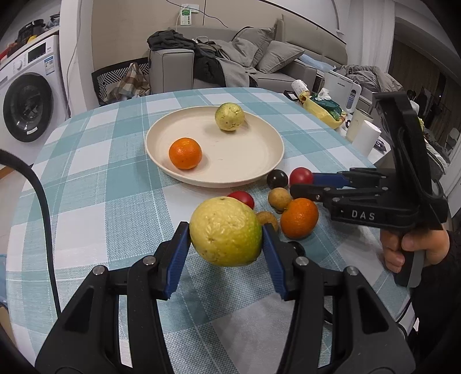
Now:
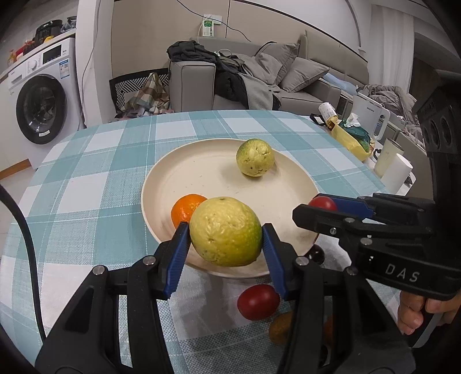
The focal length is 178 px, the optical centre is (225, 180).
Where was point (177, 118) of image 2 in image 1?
[163, 97]
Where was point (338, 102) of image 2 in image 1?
[315, 81]
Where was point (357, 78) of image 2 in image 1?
[334, 59]
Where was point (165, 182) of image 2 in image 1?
[161, 138]
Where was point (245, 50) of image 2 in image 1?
[222, 35]
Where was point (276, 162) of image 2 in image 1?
[246, 120]
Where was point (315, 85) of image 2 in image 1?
[291, 66]
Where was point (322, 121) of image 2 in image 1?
[295, 97]
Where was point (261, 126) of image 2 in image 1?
[236, 99]
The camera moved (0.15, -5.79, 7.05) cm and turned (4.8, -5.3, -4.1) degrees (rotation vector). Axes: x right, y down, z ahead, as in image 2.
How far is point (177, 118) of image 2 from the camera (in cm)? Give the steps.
Same point in image 1: (163, 97)
Lens distortion: too large to triangulate
Depth ~ 42.0 cm
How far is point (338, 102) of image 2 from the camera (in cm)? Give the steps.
Same point in image 1: (315, 81)
Lens distortion: too large to triangulate
Depth ~ 146.0 cm
